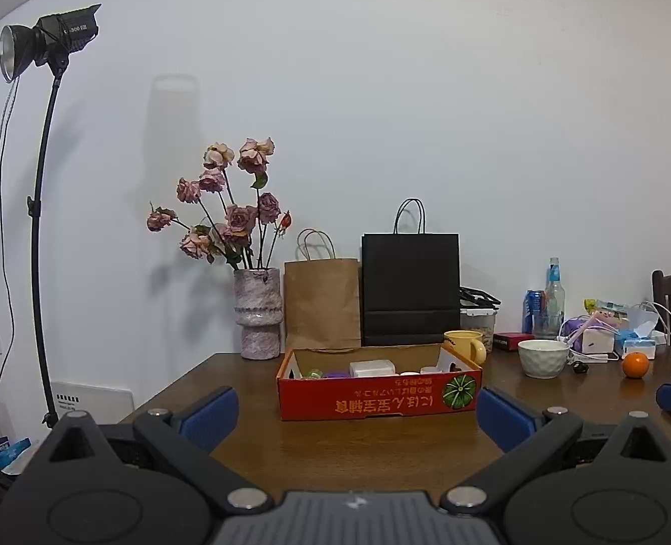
[INFO] depth excess of the brown paper bag located at column 321, row 303 over pixel column 426, row 382 (m): 0.452
[INFO] the brown paper bag located at column 321, row 303–pixel column 183, row 393 distance (m): 0.447
[INFO] the brown wooden table located at column 361, row 444 distance to camera (m): 0.466
[INFO] the black bag located at column 411, row 288 depth from viewpoint (m): 0.947
[INFO] camera depth of pixel column 183, row 393 (m): 0.679
